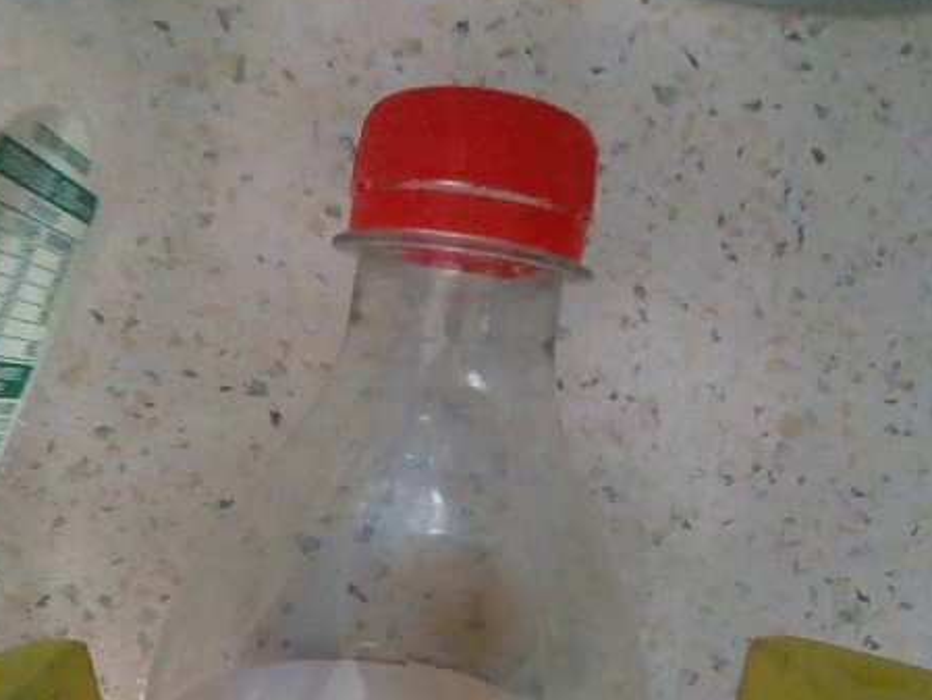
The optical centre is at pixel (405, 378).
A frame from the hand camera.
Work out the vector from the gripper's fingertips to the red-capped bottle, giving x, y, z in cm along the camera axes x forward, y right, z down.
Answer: (0.3, -0.3, 0.1)
